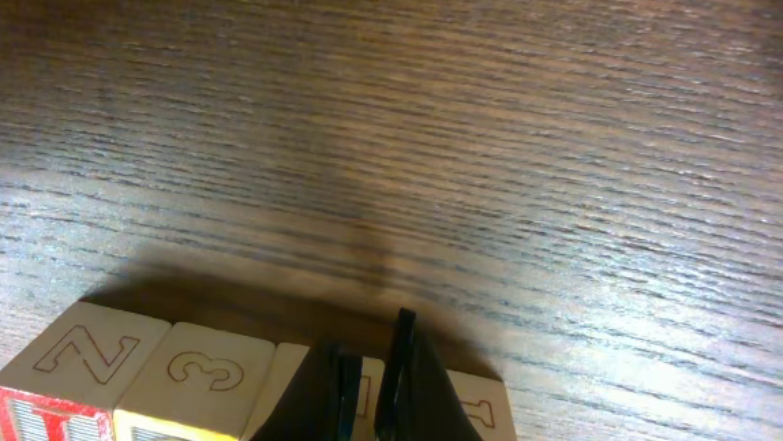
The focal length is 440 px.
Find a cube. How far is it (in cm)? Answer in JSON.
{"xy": [187, 403], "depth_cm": 10.2}
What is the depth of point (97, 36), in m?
0.093
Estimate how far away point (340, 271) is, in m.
0.110
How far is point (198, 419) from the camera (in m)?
0.099
